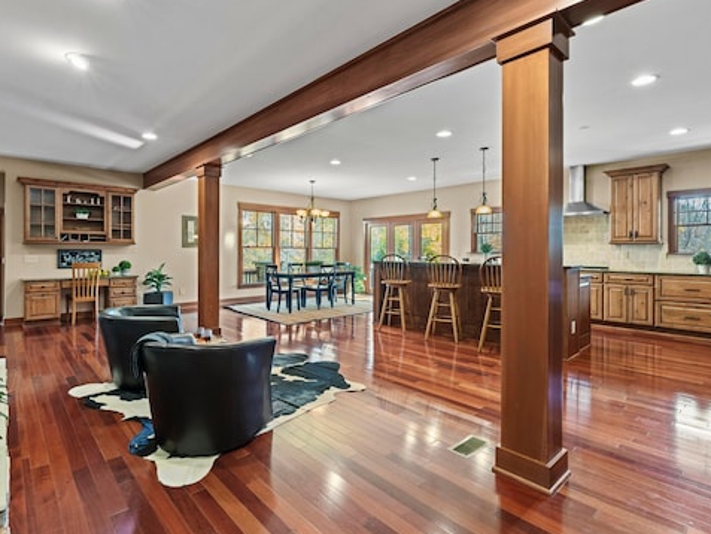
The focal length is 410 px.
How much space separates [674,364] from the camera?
4.78 meters

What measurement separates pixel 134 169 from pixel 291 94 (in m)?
4.90

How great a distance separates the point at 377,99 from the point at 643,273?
5322mm

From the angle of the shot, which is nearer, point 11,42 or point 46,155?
point 11,42

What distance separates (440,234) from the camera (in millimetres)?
10044

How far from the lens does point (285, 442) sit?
2.69 meters

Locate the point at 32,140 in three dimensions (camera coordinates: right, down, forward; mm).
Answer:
(-4462, -1733, 5366)

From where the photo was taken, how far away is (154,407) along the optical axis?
8.13 ft

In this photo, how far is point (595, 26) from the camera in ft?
9.54

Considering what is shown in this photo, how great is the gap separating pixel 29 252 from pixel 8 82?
4.15m

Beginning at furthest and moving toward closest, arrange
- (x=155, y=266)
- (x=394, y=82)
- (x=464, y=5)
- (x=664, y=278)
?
(x=155, y=266), (x=664, y=278), (x=394, y=82), (x=464, y=5)

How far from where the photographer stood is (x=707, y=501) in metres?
2.21

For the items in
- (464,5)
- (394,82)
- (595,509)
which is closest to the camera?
(595,509)

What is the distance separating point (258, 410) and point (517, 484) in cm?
159

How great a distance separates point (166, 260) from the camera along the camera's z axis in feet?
26.8

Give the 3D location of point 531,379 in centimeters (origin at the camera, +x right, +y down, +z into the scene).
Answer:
(93, 60, 227)

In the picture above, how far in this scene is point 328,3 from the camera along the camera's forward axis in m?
2.48

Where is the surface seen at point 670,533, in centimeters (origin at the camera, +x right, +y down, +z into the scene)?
(139, 119, 195)

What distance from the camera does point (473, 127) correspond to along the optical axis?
5.11 m

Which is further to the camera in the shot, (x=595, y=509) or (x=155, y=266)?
(x=155, y=266)

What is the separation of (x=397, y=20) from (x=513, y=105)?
1000mm

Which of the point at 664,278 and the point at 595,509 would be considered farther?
the point at 664,278

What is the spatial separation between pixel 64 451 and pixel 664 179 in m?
8.27
